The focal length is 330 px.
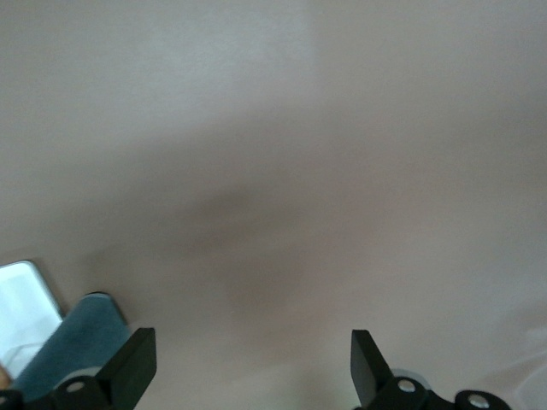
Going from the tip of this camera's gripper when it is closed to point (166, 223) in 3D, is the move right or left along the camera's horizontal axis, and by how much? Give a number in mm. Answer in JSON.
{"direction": "left", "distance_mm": 136}

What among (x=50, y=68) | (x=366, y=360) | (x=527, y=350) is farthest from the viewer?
(x=527, y=350)

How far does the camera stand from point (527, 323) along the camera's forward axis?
66.2 cm

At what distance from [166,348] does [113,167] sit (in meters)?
0.285

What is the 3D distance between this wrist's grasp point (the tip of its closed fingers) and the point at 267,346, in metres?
0.413

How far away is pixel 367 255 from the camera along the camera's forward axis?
0.525m

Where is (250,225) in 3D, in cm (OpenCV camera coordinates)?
(-3.6, 2.3, 46.7)

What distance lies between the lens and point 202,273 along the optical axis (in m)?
0.476

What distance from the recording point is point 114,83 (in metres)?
0.375

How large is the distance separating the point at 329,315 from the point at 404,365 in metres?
0.213

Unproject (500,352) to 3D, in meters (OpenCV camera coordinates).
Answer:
(0.461, 0.296, 0.675)

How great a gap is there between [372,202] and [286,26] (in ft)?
0.872

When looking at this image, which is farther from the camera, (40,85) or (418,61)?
(418,61)

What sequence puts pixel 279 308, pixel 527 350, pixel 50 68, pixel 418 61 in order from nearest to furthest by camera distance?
pixel 50 68, pixel 418 61, pixel 279 308, pixel 527 350

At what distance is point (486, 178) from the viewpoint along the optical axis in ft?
1.726

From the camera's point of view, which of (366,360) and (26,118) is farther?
(26,118)

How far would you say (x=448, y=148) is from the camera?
493mm

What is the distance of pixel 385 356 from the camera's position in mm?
609

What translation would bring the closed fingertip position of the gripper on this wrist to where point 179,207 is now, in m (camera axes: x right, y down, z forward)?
(-0.118, -0.064, 0.273)

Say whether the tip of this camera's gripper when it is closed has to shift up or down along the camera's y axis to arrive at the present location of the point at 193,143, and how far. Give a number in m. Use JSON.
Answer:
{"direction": "up", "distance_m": 0.143}

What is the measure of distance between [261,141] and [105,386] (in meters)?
0.355

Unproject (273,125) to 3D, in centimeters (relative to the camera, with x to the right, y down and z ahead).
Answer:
(-0.4, -10.8, 42.8)

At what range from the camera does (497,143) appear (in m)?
0.509

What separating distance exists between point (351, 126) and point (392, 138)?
66mm

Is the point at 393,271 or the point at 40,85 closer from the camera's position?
the point at 40,85

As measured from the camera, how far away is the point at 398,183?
49.5 cm

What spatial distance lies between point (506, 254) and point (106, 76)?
0.684 m
